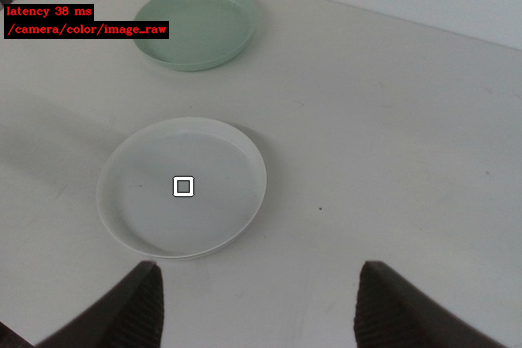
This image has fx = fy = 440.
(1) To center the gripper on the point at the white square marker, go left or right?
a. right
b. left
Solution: b
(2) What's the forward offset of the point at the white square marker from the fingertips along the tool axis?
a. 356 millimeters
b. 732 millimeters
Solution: a
